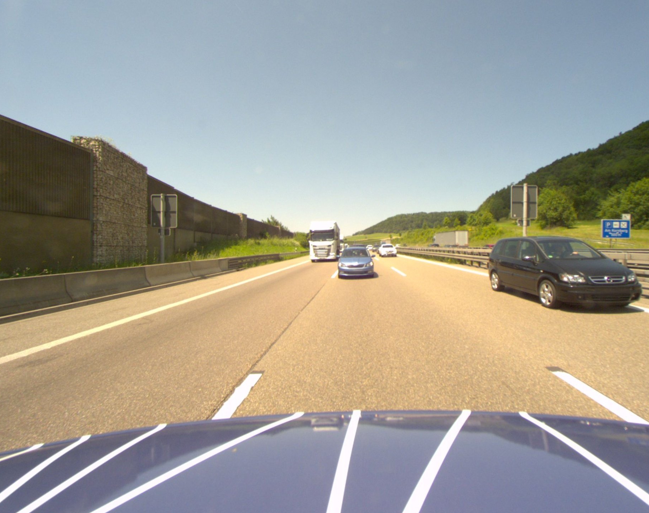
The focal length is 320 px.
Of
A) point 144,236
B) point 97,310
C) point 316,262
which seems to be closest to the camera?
point 97,310

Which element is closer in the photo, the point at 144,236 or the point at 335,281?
the point at 335,281

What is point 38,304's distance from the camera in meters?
9.28

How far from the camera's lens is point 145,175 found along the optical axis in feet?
61.4

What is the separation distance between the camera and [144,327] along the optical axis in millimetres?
7534

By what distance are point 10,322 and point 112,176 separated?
851 cm

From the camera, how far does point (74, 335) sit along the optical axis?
7.18 m

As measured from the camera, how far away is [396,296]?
10.1 metres

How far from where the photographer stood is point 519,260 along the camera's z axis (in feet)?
28.3

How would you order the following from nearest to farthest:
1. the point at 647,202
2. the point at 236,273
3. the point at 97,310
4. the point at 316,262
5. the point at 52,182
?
the point at 97,310 < the point at 52,182 < the point at 236,273 < the point at 316,262 < the point at 647,202

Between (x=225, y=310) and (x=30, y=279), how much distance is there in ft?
19.8

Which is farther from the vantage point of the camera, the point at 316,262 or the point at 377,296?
the point at 316,262

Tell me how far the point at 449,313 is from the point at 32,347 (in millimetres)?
8192

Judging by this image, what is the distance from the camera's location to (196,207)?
2909cm

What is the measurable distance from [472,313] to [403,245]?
49.7 m

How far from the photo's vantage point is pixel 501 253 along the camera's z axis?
30.9 feet

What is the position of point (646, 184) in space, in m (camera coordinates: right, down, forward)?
(66.42, -14.81, 59.60)

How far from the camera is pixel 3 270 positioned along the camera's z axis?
10532 mm

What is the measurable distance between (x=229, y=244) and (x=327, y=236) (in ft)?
33.8

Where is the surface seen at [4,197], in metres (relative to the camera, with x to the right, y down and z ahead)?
(-9.27, -1.75, 10.53)

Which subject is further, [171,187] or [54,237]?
[171,187]

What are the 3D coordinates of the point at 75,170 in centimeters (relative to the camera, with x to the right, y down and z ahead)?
(-908, -318, 1296)

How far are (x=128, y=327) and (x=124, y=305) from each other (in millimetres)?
3535
